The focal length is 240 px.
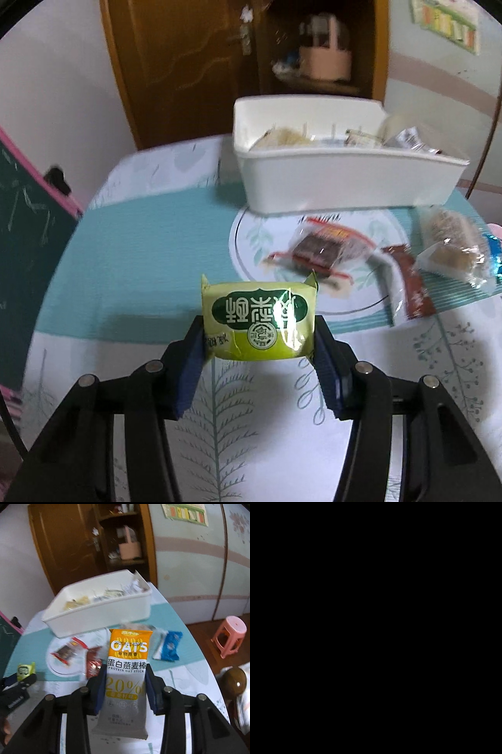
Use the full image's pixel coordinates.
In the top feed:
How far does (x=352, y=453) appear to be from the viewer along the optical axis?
0.125 feet

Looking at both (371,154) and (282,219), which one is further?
(282,219)

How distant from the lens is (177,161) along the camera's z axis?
39.9 cm

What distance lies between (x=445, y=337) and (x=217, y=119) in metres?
1.505

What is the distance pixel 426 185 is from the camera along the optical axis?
0.232 m

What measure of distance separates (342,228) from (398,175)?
0.314ft

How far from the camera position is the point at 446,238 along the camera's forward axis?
0.187m

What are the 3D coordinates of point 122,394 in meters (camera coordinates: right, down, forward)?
(-0.043, 0.047, 0.060)

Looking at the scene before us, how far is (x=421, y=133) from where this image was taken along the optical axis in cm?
28.3

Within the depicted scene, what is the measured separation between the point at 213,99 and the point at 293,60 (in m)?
0.526

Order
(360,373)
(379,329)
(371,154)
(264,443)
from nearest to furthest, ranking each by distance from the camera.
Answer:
(360,373) → (264,443) → (379,329) → (371,154)

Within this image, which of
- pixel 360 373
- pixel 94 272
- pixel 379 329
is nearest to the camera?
pixel 360 373

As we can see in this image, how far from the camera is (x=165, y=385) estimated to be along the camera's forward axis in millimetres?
66

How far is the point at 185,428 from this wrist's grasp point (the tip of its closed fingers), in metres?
0.104

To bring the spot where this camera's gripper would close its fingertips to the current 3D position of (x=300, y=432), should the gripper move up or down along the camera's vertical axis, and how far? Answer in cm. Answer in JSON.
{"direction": "down", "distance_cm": 8.6}

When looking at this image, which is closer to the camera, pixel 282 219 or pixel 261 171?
pixel 261 171

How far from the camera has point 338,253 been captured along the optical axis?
0.202 m

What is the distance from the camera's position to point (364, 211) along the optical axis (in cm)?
26.5

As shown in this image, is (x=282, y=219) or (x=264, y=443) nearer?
(x=264, y=443)

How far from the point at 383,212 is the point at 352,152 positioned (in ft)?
0.341

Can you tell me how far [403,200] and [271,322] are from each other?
0.261 meters

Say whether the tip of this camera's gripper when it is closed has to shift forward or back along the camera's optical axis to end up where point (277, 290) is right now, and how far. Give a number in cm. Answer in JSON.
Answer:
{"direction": "back", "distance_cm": 2.6}

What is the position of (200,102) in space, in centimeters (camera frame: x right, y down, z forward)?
(-30.6, -89.6, 121.0)

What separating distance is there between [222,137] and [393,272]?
0.417 meters

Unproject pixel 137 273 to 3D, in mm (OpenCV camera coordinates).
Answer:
(-123, 23, 237)

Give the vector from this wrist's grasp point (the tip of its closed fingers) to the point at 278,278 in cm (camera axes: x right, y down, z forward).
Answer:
(2.3, -1.5, 8.7)

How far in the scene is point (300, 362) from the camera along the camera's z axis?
16.4 cm
